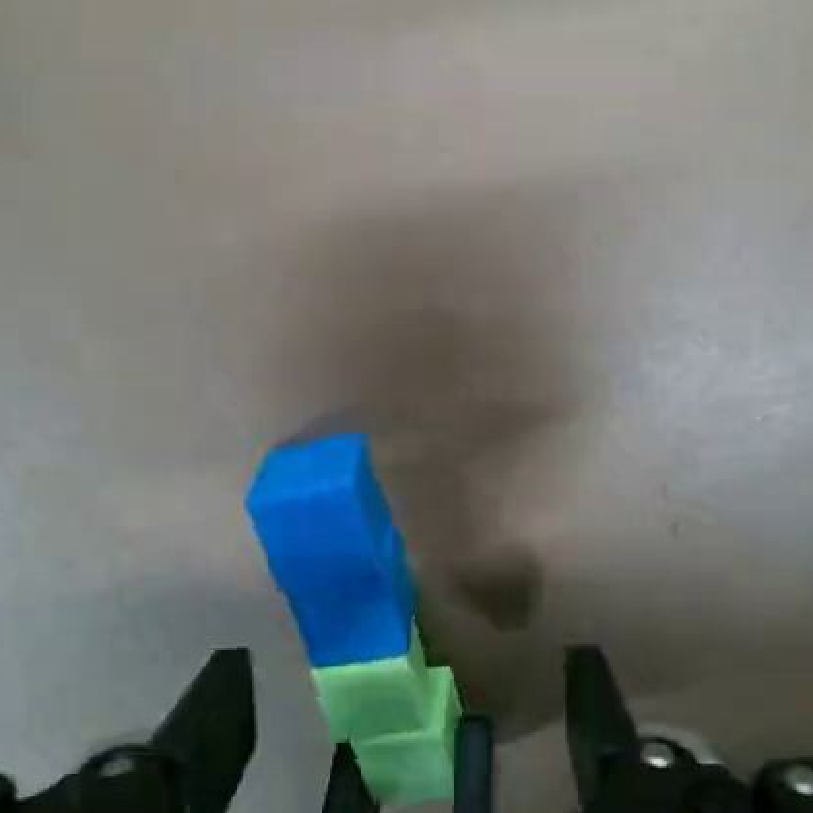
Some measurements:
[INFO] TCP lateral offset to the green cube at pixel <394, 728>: Left by 0.1 inches.
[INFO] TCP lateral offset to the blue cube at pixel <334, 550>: Left by 0.4 inches.
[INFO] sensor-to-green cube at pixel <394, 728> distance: 5.3 inches.
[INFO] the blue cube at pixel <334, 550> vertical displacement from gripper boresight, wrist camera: Up by 1.4 inches.
